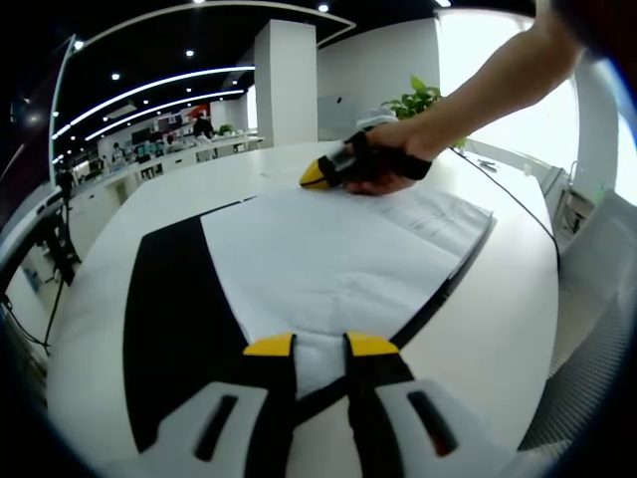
delta depth the point at (x=209, y=222) vs the point at (x=305, y=375)?
1) 14.2 inches
2) 6.7 inches
2
delta depth the point at (x=224, y=94) vs the point at (x=288, y=70)?
1) 207.5 inches
2) 112.9 inches
2
delta depth the point at (x=421, y=154) vs the point at (x=234, y=272)?
1) 0.6 inches
2) 2.0 inches
3) 1.1 inches
4) 3.6 inches
2
So how far away from us is the point at (x=269, y=118) in this picture?
1) 207.8 inches
2) 96.3 inches
2
What's the distance between the point at (x=209, y=222) and the point at (x=269, y=118)?
1) 108.7 inches
2) 186.5 inches
3) 63.4 inches
1
